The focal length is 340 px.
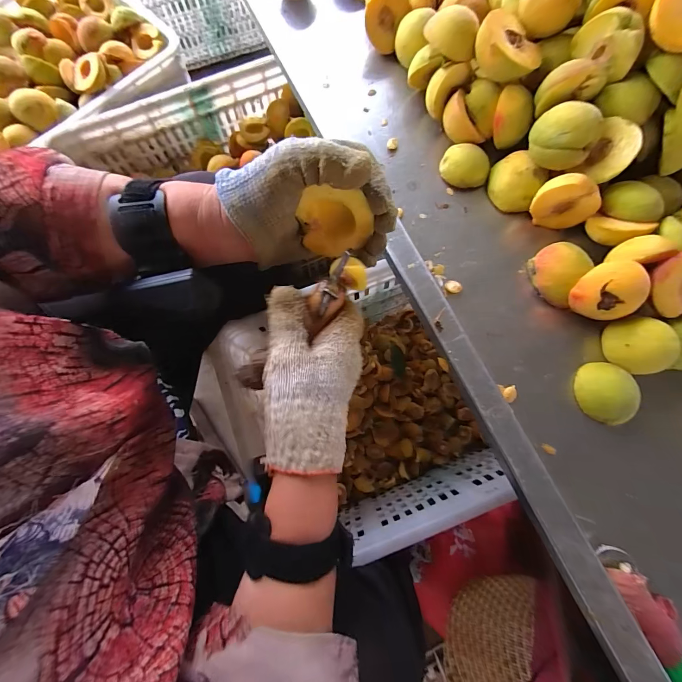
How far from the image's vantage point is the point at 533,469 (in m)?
0.276

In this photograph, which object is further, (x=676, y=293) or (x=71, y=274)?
(x=676, y=293)

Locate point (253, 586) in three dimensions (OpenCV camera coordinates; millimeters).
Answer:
(-52, 146, 204)

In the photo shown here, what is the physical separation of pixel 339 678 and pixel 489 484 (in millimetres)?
333

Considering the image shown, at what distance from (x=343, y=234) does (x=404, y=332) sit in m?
0.493

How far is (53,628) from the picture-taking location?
0.157 meters

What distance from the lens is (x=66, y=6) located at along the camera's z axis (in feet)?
2.141

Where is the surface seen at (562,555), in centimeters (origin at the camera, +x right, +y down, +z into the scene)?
(16.9, 16.4, 26.1)

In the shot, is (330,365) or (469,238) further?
(469,238)

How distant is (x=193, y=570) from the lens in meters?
0.237

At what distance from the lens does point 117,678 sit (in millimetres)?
177

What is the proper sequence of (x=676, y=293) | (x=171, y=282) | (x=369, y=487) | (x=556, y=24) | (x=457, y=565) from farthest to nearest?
1. (x=369, y=487)
2. (x=457, y=565)
3. (x=556, y=24)
4. (x=676, y=293)
5. (x=171, y=282)

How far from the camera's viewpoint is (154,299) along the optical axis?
241mm

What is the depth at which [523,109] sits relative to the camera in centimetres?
37.0

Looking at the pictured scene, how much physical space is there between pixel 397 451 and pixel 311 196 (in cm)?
54.0

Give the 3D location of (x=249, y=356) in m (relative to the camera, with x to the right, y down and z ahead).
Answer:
(-0.161, 0.028, 0.600)

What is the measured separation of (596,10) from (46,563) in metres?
0.591

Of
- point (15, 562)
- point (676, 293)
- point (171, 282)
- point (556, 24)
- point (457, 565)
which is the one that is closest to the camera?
point (15, 562)

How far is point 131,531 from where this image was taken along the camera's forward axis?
21.1 centimetres

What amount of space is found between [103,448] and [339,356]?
15.2 cm

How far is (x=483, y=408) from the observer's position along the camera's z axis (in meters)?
0.289

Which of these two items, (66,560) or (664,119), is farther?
(664,119)

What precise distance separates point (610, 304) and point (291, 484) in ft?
1.071
